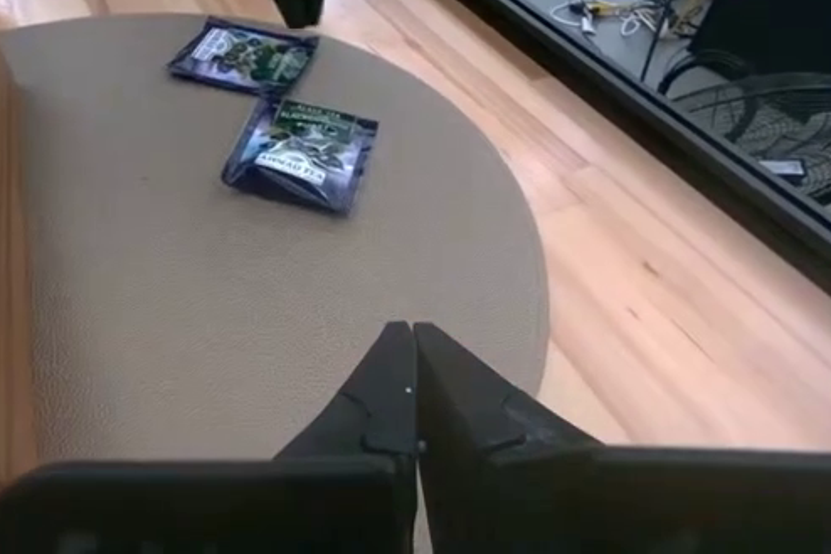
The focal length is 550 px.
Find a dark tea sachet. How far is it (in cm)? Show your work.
Pixel: (303, 149)
Opposite edges: (241, 136), (363, 171)
Apparent size = √((363 - 241)² + (171 - 136)²) = 127 px
Actual size ≈ 6.4 cm
Distance from the camera = focal length × actual size / apparent size = 550 × 6.4 / 127 = 27.7 cm
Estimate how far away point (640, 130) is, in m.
0.304
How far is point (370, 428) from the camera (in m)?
0.064
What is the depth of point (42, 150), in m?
0.268
